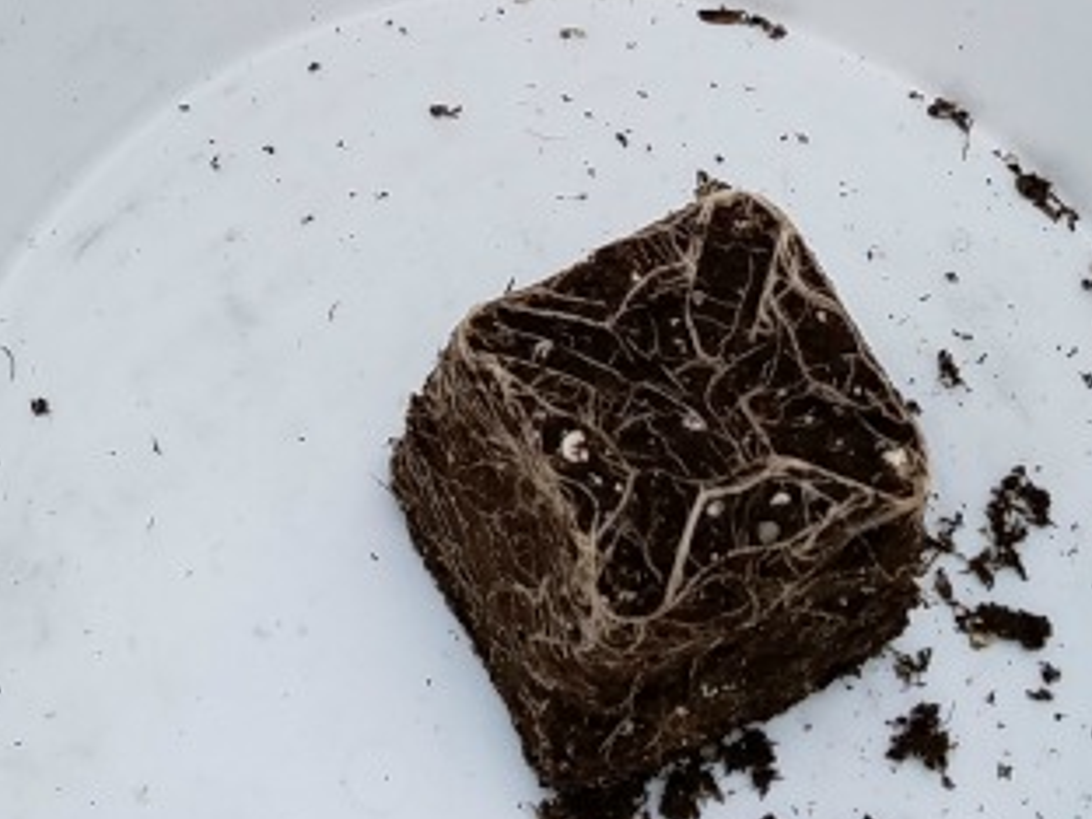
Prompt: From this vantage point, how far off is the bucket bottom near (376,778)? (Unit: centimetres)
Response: 67.4 centimetres.

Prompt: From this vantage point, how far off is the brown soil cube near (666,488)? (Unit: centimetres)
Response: 62.4 centimetres.

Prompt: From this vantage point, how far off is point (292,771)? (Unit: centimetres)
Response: 67.5 centimetres.

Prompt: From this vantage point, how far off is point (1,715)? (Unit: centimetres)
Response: 68.0 centimetres.

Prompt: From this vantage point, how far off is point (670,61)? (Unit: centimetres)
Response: 74.9 centimetres.

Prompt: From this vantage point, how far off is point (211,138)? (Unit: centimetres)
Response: 73.8 centimetres.

